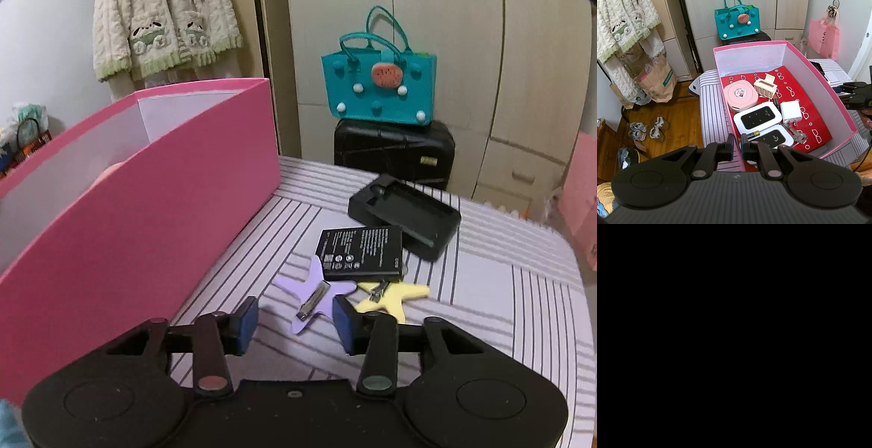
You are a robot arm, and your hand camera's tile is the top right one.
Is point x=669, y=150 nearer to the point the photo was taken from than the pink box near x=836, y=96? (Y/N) N
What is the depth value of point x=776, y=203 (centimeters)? 3.9
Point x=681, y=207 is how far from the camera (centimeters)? 3.5
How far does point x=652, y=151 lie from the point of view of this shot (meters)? 0.921
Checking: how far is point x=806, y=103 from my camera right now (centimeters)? 27.5
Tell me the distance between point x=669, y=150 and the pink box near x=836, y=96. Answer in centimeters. 112.8
